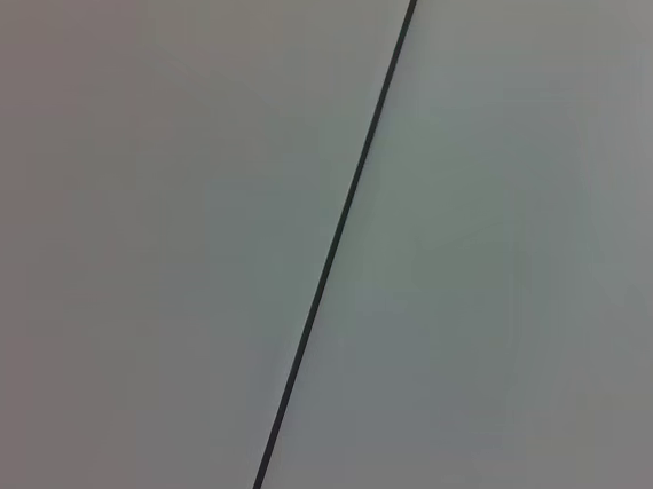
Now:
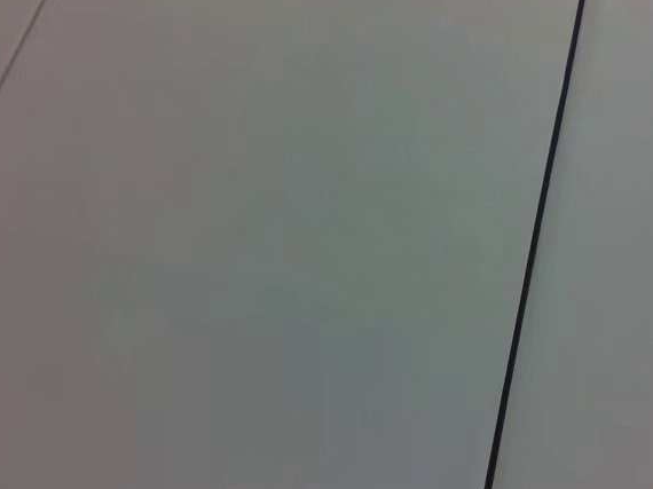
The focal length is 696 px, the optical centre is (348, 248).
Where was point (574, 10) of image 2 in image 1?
out of view
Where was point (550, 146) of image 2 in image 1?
[402, 22]
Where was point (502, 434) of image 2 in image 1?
[324, 292]
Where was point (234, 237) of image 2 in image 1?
[66, 79]
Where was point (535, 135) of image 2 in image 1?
[389, 10]
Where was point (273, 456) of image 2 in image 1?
[92, 300]
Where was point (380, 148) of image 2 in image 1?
[232, 4]
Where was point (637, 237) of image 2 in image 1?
[471, 118]
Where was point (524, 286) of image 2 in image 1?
[361, 157]
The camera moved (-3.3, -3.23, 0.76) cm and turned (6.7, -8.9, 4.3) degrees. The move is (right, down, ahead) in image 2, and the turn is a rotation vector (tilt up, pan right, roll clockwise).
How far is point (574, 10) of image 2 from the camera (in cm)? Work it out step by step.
Match in image 1: out of view, so can't triangulate
Depth ≈ 49.3 cm
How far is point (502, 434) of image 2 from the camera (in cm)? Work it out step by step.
Match in image 1: (324, 292)
Lens distortion: small
Without the rotation = (324, 292) rotated by (-6.7, 8.9, -4.3) degrees = (440, 373)
Shift in x = 440 - 502 = -62 px
Pixels from centre = 440 - 348 = 92 px
Depth = (focal length × move right - pixels from centre × move ahead) / shift = (696 × (-3.3) - 92 × 0.76) / (-62) = (-2296.8 - 69.92) / (-62) = -2366.72 / (-62) = 38.2 cm
